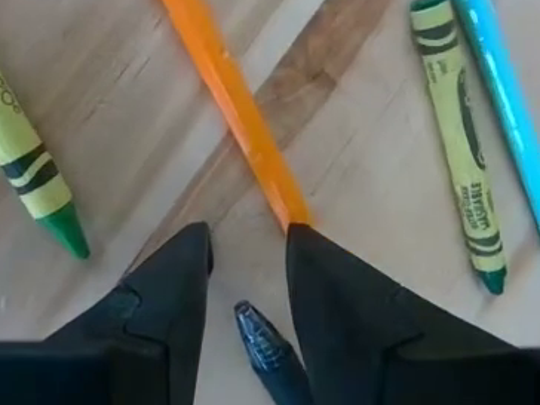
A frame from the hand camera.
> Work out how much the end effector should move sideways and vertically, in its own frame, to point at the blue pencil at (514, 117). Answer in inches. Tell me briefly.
Move 2.5 inches right and 1.1 inches up.
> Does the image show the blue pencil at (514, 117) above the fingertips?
Yes.
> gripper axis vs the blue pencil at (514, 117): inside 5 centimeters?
No
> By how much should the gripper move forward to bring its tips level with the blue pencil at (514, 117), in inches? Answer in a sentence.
For the fingertips to be even with the blue pencil at (514, 117), the arm must advance 0.6 inches.
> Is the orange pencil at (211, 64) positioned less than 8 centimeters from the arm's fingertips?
Yes
